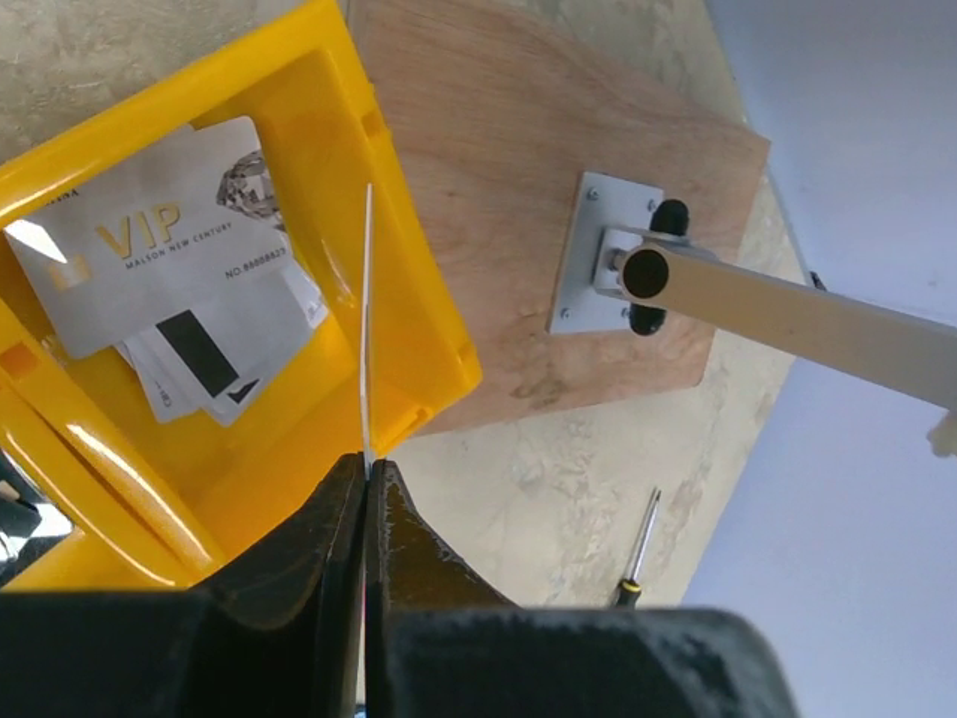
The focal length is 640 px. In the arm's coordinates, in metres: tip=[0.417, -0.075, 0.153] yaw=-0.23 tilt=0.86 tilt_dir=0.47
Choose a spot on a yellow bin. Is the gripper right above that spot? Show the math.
Yellow bin: at (210, 482)
Going straight down, the gripper lands at: (174, 357)
Gap right in the image ≈ 0.015 m
Gap up in the image ≈ -0.061 m
Image right, in the arm's axes = (cos(yaw), sin(yaw)) = (cos(-0.23), sin(-0.23)) = (0.974, -0.228)
Image up, in the arm's axes = (-sin(yaw), cos(yaw)) = (0.228, 0.974)
Move = gap right × image right + gap up × image up = 0.015 × (0.974, -0.228) + (-0.061) × (0.228, 0.974) = (0.001, -0.063) m
Target = tip + move = (0.417, -0.075) + (0.001, -0.063) = (0.418, -0.138) m
Distance to move = √(0.001² + (-0.063)²) = 0.063 m
Lined up (within 0.02 m)? 0.063 ≥ 0.02, so no
